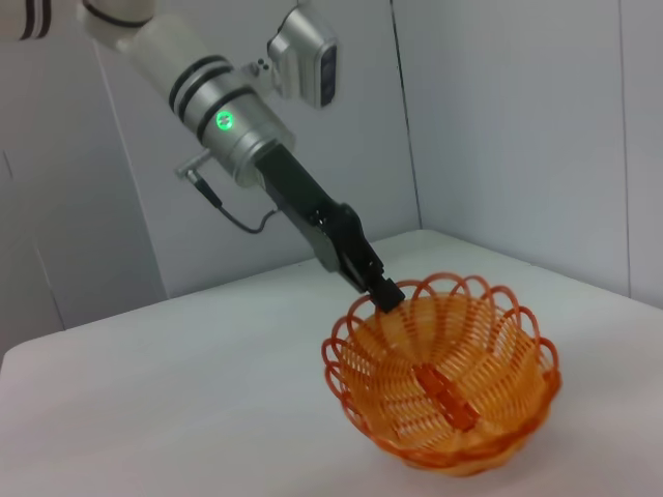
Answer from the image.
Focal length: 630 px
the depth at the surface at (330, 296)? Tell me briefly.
The z-distance from the camera to the surface at (330, 296) is 764 millimeters.

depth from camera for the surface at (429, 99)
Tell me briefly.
The camera sees the surface at (429, 99) at a depth of 859 millimeters.

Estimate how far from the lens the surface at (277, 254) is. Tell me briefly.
The distance from the camera to the surface at (277, 254) is 917 millimeters.

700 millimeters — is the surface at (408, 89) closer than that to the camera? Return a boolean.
false

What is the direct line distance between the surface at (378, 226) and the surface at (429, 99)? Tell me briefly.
Straight-line distance, the surface at (378, 226) to the surface at (429, 99): 208 millimeters.

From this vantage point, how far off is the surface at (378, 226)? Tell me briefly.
The range from the camera to the surface at (378, 226) is 963 millimeters.

